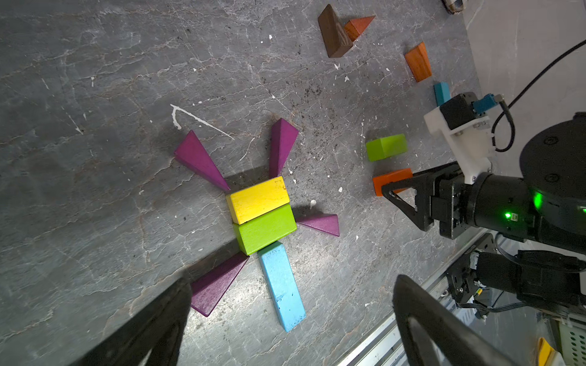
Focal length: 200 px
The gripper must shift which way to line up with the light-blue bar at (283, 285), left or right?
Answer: Left
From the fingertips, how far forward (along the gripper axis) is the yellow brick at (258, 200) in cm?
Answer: 11 cm
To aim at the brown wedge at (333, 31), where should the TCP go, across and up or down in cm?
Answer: Right by 6 cm, up by 13 cm
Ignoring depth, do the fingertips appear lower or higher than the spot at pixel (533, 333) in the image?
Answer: Higher
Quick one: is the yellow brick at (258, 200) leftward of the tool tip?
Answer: Yes
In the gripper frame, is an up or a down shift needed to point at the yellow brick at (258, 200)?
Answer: Down
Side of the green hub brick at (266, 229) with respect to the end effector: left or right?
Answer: Left
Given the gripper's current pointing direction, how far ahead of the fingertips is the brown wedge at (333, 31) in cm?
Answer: 29 cm
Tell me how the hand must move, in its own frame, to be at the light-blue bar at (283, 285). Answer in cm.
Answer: Left by 1 cm, down by 12 cm, forward by 9 cm
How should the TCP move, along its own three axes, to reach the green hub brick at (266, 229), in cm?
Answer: Left by 3 cm, down by 5 cm, forward by 10 cm
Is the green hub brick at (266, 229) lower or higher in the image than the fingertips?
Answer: Higher
